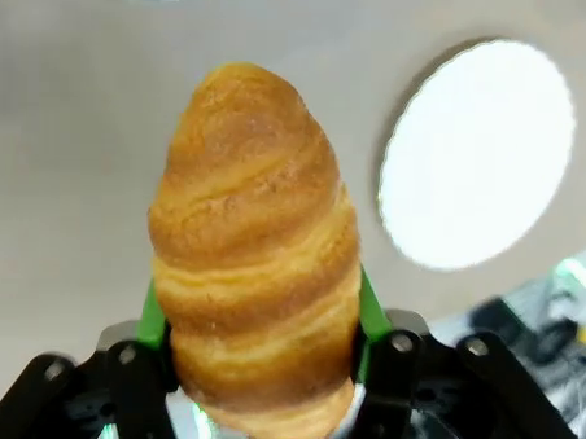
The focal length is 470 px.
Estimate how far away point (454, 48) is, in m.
0.341
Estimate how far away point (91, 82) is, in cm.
30.6
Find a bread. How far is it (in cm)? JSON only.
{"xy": [253, 225], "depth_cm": 9.9}
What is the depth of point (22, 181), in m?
0.325
